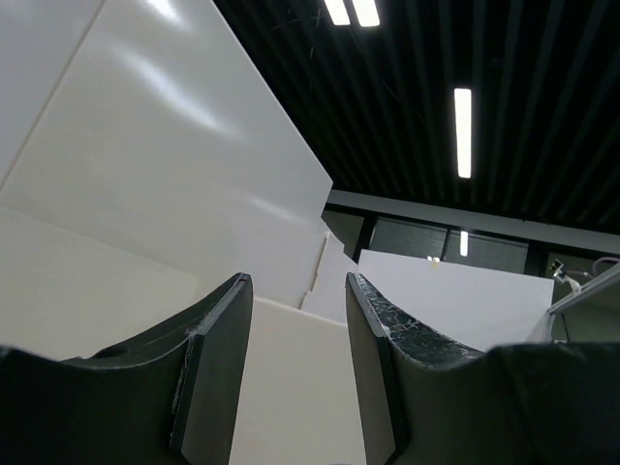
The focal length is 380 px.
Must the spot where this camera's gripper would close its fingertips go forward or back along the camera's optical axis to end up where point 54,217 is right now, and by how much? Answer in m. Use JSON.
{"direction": "forward", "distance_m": 0.548}

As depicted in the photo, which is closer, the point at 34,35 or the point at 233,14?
the point at 34,35

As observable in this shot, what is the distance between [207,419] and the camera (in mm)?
87

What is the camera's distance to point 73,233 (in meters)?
0.726

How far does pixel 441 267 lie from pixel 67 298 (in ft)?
6.175

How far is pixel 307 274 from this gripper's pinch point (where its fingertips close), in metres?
1.663

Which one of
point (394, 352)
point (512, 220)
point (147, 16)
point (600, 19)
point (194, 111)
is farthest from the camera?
point (512, 220)

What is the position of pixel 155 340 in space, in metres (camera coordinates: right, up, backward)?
(-0.034, -0.022, -0.081)

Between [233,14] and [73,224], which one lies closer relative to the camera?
[73,224]

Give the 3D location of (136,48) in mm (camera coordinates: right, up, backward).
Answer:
(-367, 393, -780)

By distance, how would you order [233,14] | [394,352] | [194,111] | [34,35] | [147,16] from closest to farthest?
1. [394,352]
2. [34,35]
3. [147,16]
4. [194,111]
5. [233,14]

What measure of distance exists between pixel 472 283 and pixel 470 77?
1.204 metres

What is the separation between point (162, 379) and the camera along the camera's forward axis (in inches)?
2.39

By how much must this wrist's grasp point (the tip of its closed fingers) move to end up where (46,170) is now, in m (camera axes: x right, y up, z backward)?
(-0.471, 0.136, -0.524)

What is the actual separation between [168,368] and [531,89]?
2520mm

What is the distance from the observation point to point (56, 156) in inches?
26.92

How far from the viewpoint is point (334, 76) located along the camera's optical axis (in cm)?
258.8

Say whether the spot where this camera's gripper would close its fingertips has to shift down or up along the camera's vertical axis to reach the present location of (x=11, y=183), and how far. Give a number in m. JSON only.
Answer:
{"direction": "up", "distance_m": 0.107}

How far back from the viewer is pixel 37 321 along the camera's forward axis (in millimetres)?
690

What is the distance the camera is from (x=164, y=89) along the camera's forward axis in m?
0.859

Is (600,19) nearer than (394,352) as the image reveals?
No

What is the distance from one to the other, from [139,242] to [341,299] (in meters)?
1.473

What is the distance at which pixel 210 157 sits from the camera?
3.394ft

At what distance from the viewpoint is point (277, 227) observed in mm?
1436

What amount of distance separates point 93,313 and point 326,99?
246.7cm

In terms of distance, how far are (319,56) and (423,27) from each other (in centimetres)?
71.1

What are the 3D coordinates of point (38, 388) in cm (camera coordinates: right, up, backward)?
(-2.8, -1.5, -3.8)
